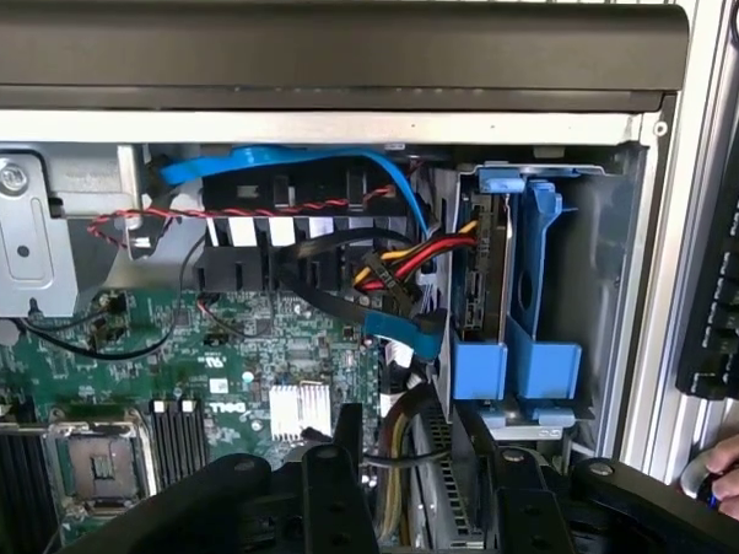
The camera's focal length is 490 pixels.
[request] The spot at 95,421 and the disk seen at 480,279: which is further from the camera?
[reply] The spot at 95,421
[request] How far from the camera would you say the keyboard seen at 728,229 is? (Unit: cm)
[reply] Approx. 34.0 cm
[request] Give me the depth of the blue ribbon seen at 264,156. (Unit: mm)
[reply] Approx. 181 mm
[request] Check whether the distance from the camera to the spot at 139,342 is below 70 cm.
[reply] Yes
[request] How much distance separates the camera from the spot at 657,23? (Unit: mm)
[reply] Approx. 168 mm
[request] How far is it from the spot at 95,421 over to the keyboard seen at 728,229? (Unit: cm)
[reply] Approx. 48.8 cm
